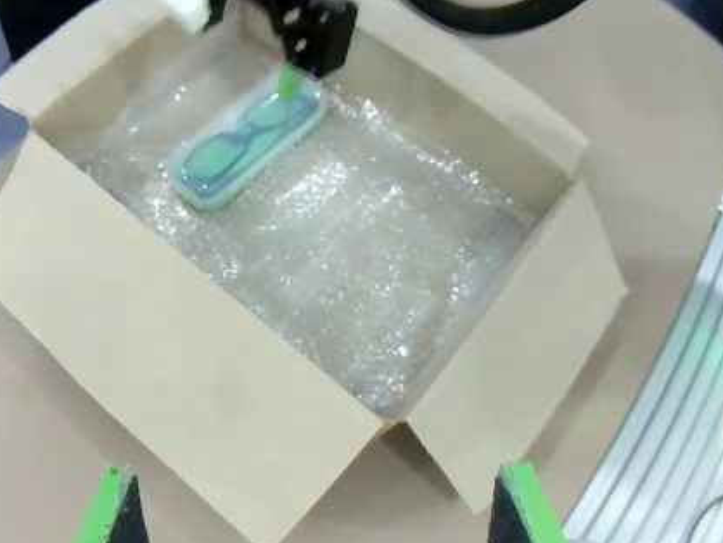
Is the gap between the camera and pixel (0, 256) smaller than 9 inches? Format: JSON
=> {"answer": false}
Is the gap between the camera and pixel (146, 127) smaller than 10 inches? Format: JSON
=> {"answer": false}
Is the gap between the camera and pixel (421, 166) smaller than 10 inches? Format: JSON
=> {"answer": false}
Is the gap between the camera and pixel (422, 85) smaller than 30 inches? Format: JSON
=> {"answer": true}
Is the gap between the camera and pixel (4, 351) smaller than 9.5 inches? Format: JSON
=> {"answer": false}
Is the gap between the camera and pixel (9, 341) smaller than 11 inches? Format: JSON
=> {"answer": false}
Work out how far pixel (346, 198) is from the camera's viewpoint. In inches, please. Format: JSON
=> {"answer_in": 21.5}
